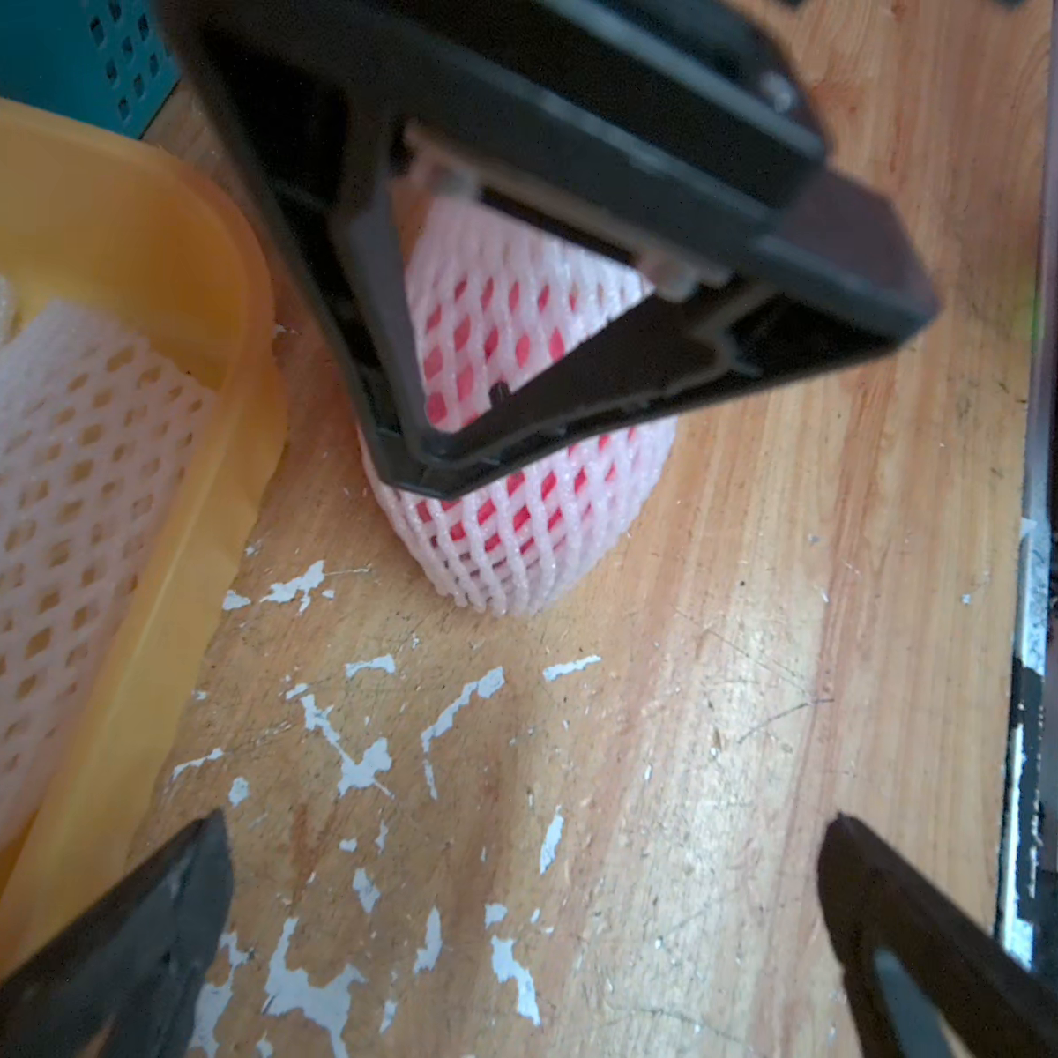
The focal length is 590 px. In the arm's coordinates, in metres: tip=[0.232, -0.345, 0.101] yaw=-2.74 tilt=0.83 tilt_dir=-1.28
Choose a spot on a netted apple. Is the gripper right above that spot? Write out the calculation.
Netted apple: pixel (519, 520)
Spot straight below the gripper: (493, 802)
Gap right in the image ≈ 0.002 m
Gap up in the image ≈ 0.060 m
Image right, in the arm's axes = (cos(yaw), sin(yaw)) = (cos(-2.74), sin(-2.74)) = (-0.920, -0.391)
Image up, in the arm's axes = (-sin(yaw), cos(yaw)) = (0.391, -0.920)
Move = gap right × image right + gap up × image up = 0.002 × (-0.920, -0.391) + 0.060 × (0.391, -0.920) = (0.022, -0.056) m
Goal = tip + move = (0.232, -0.345) + (0.022, -0.056) = (0.254, -0.401) m
Distance to move = √(0.022² + (-0.056)²) = 0.060 m
Lined up (within 0.02 m)? 0.060 ≥ 0.02, so no
